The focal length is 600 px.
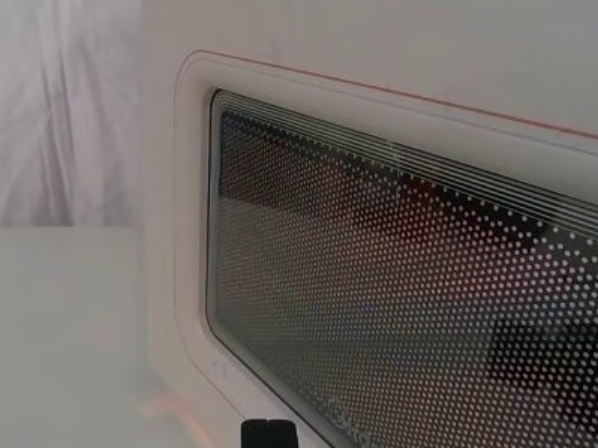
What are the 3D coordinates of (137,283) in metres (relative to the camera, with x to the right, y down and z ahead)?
(-0.141, 0.052, 0.505)

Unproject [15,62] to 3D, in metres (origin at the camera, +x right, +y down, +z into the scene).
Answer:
(-0.302, -0.174, 0.603)

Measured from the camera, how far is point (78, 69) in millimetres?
618

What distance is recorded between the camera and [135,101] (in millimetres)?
641

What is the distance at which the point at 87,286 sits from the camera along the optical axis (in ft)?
1.629

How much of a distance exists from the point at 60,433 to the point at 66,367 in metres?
0.065

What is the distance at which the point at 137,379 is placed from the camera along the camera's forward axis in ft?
1.264

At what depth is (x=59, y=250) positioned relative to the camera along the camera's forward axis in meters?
0.556

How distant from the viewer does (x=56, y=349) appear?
0.408 m

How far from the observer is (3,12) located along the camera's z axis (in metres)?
0.585

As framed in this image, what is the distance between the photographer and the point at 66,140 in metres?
0.642

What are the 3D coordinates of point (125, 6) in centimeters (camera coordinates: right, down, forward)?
(-18.3, -22.9, 60.6)

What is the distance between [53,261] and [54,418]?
0.730 feet

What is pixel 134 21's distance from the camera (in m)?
0.613

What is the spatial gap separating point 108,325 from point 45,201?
28.3cm
